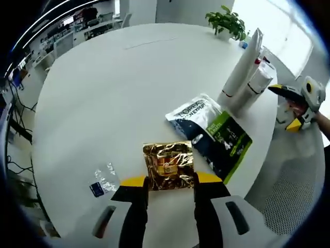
What's the distance to the white table at [103, 93] from the camera position in metres?
~0.219 metres.
is pixel [97, 53] more distant from the lens than the crinkled gold sachet at [168, 164]
True or false?
True.
How far is the white table at [103, 93] to the crinkled gold sachet at [168, 164] in metres?
~0.215 metres.
Estimate how far from the lens the upright bottles at [247, 77] is. [metres]
~0.153 metres.
What's the distance to pixel [136, 144] from the camera position in metres?
~0.171 metres.
Between pixel [136, 144] and the upright bottles at [247, 77], how far is it in metres?
~0.237 metres.
Estimate the distance between the camera and pixel [175, 45]. [metres]
~0.385 metres.
